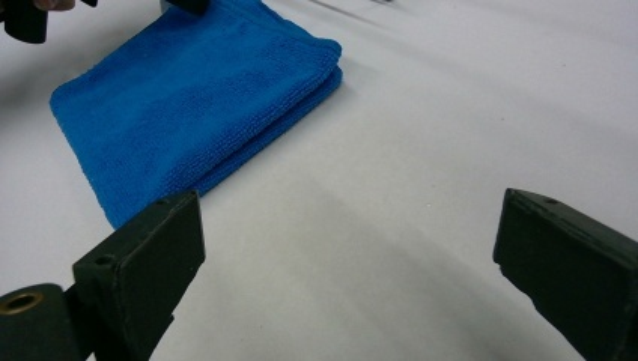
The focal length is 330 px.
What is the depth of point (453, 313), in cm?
12.0
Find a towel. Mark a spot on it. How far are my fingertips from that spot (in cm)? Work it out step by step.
Where the fingertips would meet: at (344, 205), depth ≈ 11.2 cm
Towel: at (214, 80), depth ≈ 20.5 cm
Ahead = object depth − fingertip depth = 20.5 − 11.2 = 9.3 cm
Right of the fingertips ≈ -7.4 cm
Down from the fingertips ≈ -7.2 cm
Total distance = √(ahead² + right² + down²) = √(9.3² + (-7.4)² + (-7.2)²) = 13.9 cm
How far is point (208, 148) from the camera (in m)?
0.17
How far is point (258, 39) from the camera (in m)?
0.21
